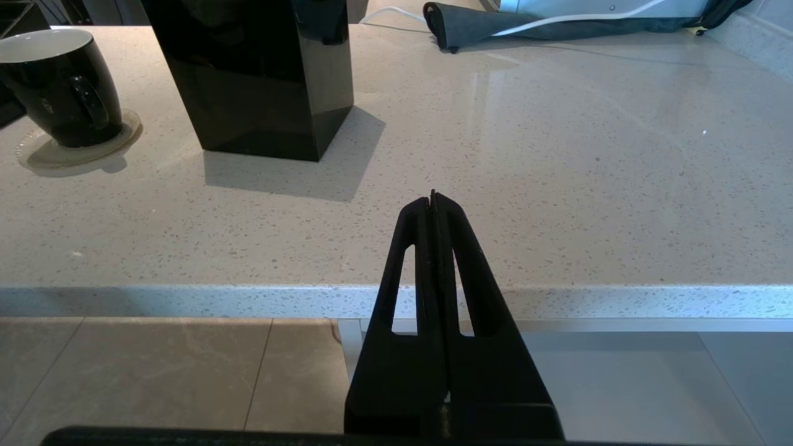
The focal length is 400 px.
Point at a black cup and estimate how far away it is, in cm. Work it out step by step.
Location: (59, 87)
Edge pixels: (44, 30), (74, 148)
Size in pixels = sqrt((74 - 44)**2 + (148 - 30)**2) = 122 px
True size ~ 11.9 cm
Depth = focal length * true size / size in pixels = 400 * 11.9 / 122 = 39.0 cm
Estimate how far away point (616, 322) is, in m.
0.312
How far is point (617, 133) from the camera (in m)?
0.442
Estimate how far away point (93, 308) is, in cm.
29.7
